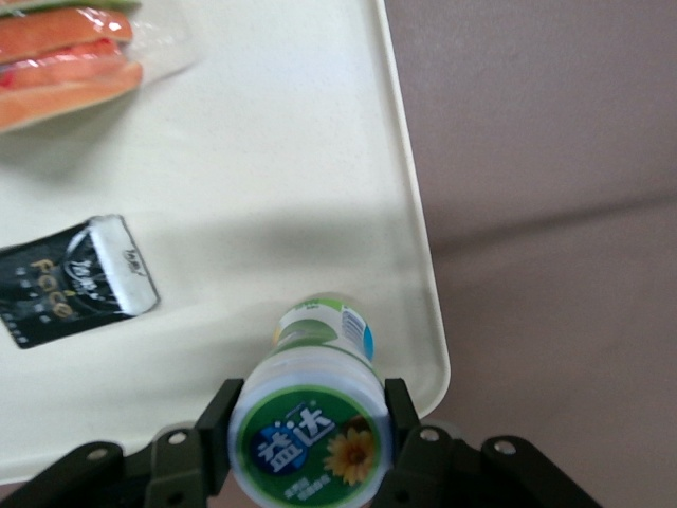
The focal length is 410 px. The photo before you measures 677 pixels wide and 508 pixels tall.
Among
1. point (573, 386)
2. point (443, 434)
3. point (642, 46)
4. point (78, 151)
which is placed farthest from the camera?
point (573, 386)

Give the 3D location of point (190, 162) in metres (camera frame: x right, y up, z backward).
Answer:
(-0.079, 0.048, -0.212)

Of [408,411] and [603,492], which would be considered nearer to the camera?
[408,411]

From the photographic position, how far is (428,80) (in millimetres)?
196

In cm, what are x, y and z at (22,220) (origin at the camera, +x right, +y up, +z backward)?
(-17.9, 1.9, -22.6)

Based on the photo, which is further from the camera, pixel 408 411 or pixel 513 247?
pixel 513 247

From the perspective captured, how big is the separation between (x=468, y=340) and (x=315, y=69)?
165 mm

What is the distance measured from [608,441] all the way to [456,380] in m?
0.101

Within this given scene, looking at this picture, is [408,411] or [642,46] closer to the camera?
[408,411]

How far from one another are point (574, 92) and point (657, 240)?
0.292 feet

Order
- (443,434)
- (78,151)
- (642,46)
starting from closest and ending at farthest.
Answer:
1. (443,434)
2. (642,46)
3. (78,151)

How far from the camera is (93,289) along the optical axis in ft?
0.679

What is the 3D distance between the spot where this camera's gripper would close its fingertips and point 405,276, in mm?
89

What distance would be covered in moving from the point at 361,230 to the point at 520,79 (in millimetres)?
106

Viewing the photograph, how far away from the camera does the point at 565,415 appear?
240 mm

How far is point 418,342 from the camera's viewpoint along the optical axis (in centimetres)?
23.0

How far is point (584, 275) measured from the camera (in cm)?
21.7

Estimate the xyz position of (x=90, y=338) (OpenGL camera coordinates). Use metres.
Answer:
(-0.152, -0.050, -0.243)

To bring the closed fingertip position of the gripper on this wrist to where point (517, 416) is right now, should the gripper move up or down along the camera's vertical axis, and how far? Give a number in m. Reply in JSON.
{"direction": "down", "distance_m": 0.044}

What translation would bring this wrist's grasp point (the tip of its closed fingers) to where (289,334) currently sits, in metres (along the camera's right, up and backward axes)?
(-0.013, 0.019, -0.020)

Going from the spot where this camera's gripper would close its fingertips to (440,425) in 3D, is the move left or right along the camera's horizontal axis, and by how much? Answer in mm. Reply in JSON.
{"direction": "right", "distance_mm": 35}

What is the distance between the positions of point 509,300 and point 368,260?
0.080 m

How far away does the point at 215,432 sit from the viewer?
0.113 metres

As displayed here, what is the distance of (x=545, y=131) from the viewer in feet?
0.653

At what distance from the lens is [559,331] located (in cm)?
22.6

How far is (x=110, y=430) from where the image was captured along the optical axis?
25.9 cm

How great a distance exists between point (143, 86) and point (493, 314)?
219 millimetres
